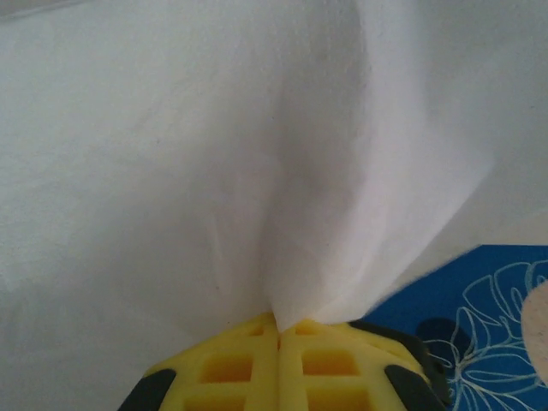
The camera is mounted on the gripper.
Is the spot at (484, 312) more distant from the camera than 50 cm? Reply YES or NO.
YES
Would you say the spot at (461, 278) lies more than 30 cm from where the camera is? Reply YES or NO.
YES
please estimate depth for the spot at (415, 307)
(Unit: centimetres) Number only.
71.3
